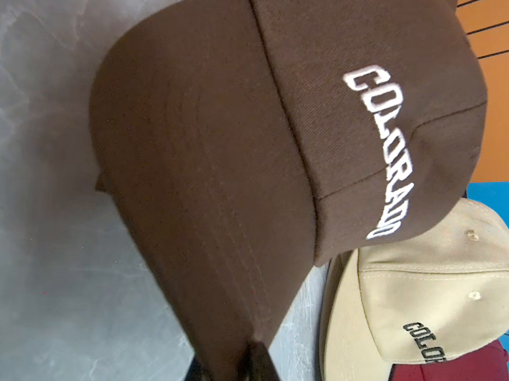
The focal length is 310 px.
If the gripper were to line up with the brown COLORADO cap near 289,101, would it shift left or right? Reply in plain English.
Answer: Right!
Ignoring left-right and up-down, how far ahead of the fingers along the tool axis is the beige cap near 432,294? No need to be exact. Reply in plain English.
Answer: 13 centimeters in the pointing direction.
Is the beige cap near 432,294 to your left, gripper-wise? (yes/no)
Answer: No.
Along the gripper's axis, how far is the brown COLORADO cap near 289,101 ahead of the jaws? No need to be exact. Reply in plain English.
Answer: Estimated 6 centimeters.
